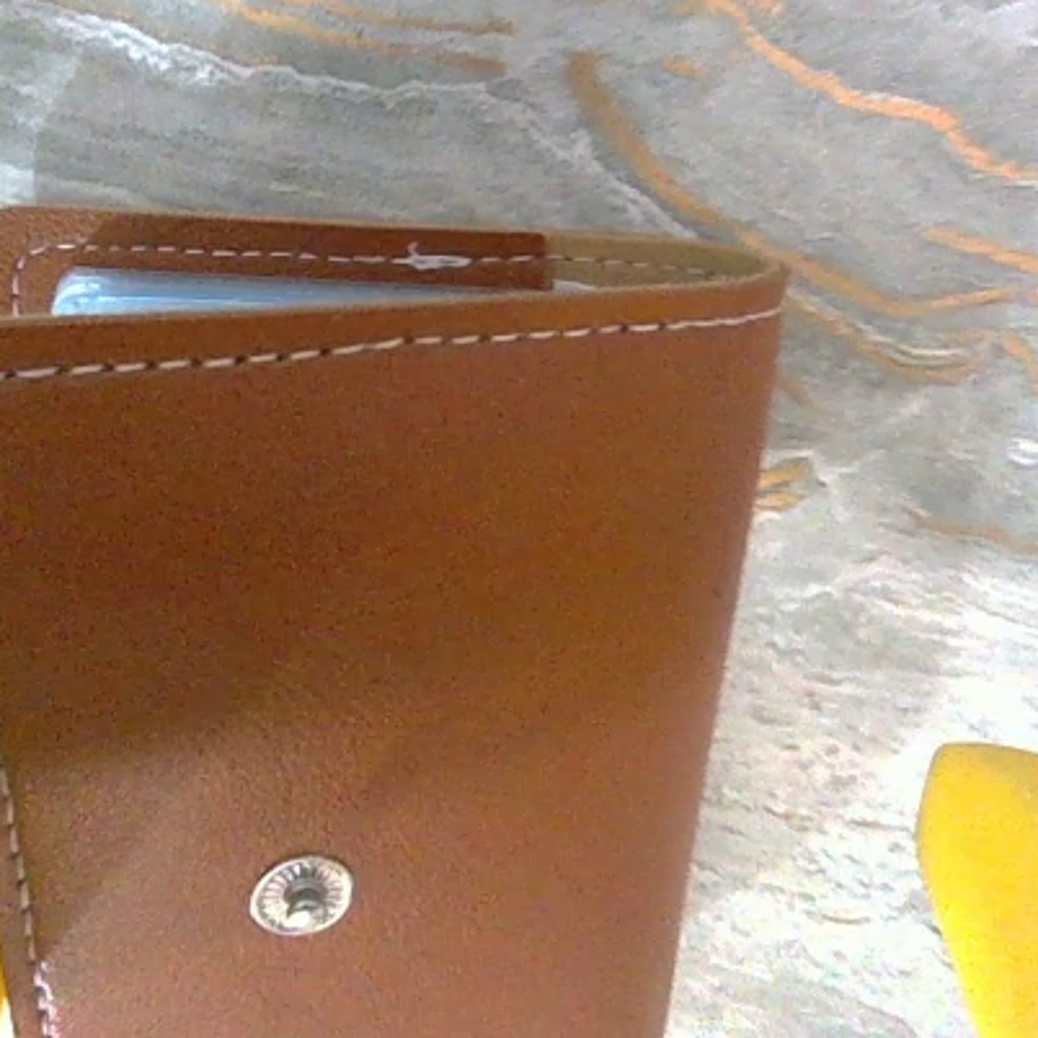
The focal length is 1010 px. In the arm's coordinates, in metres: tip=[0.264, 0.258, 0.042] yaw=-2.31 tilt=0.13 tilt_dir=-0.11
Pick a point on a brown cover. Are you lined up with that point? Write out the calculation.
Brown cover: at (391, 651)
Spot straight below the gripper: (482, 801)
Error right in the image ≈ -0.006 m
Error up in the image ≈ 0.022 m
Image right, in the arm's axes = (cos(yaw), sin(yaw)) = (cos(-2.31), sin(-2.31)) = (-0.674, -0.739)
Image up, in the arm's axes = (-sin(yaw), cos(yaw)) = (0.739, -0.674)
Move = error right × image right + error up × image up = -0.006 × (-0.674, -0.739) + 0.022 × (0.739, -0.674) = (0.020, -0.010) m
Goal = tip + move = (0.264, 0.258) + (0.020, -0.010) = (0.284, 0.248) m
Distance to move = √(0.020² + (-0.010)²) = 0.022 m
Lined up (within 0.02 m)? 0.022 ≥ 0.02, so no
